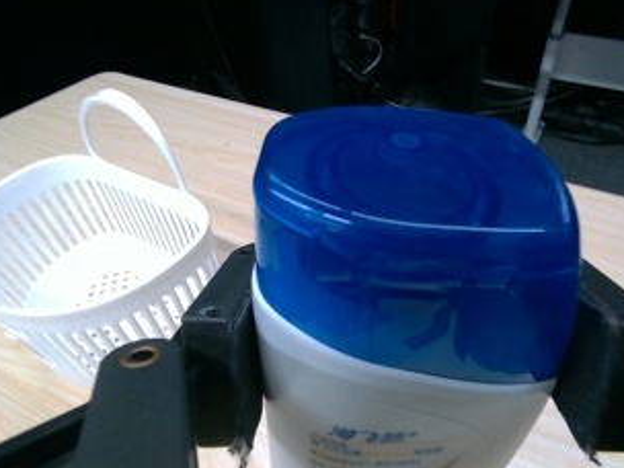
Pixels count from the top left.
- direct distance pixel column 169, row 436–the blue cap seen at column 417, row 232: 39 mm
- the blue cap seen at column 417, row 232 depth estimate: 59 mm
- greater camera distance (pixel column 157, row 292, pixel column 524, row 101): Pixel column 524, row 101
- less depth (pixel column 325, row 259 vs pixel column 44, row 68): Pixel column 325, row 259
